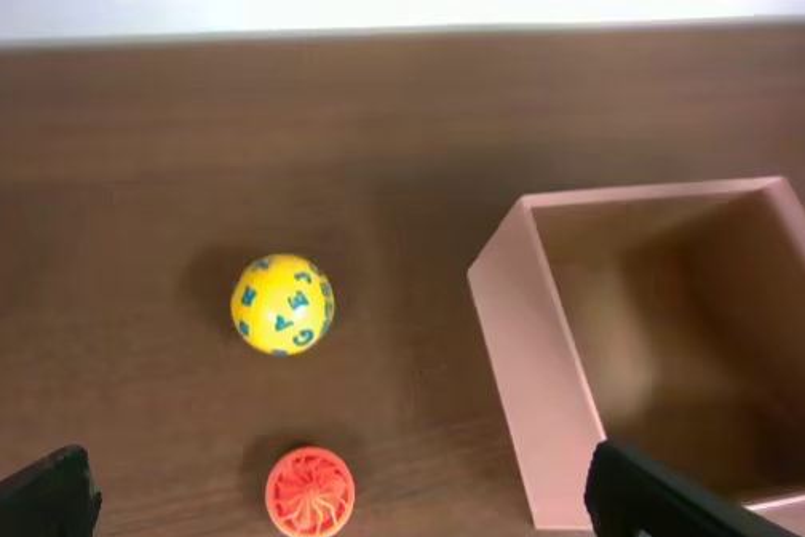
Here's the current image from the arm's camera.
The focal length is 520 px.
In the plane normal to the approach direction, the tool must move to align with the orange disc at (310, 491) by two centimetres to the left and sixteen centimetres down.
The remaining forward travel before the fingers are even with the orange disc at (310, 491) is fifteen centimetres.
